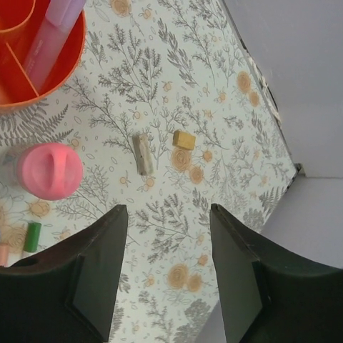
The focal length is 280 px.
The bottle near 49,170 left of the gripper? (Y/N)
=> Y
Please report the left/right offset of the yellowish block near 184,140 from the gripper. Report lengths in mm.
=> right: 19 mm
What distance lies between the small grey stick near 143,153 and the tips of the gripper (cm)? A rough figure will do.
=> around 22 cm
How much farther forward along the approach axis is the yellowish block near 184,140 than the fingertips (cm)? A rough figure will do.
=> around 22 cm
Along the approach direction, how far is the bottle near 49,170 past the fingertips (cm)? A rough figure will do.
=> around 4 cm
